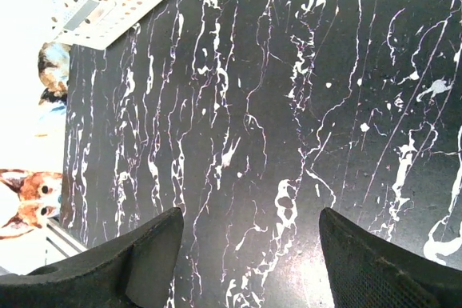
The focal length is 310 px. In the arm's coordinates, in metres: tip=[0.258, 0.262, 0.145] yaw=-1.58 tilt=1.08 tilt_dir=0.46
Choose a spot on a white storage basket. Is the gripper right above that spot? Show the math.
White storage basket: pixel (94, 10)
Where the gripper would land: (359, 203)
Error right in the image ≈ -0.304 m
Error up in the image ≈ 0.233 m
Image right, in the arm's axes = (cos(yaw), sin(yaw)) = (cos(-1.58), sin(-1.58)) = (-0.009, -1.000)
Image up, in the arm's axes = (-sin(yaw), cos(yaw)) = (1.000, -0.009)
Move = error right · image right + error up · image up = -0.304 · (-0.009, -1.000) + 0.233 · (1.000, -0.009) = (0.236, 0.302) m
Goal = tip + move = (0.258, 0.262) + (0.236, 0.302) = (0.494, 0.564) m
Length of the move = √(0.236² + 0.302²) = 0.383 m
Lined up (within 0.02 m)? 0.383 ≥ 0.02, so no
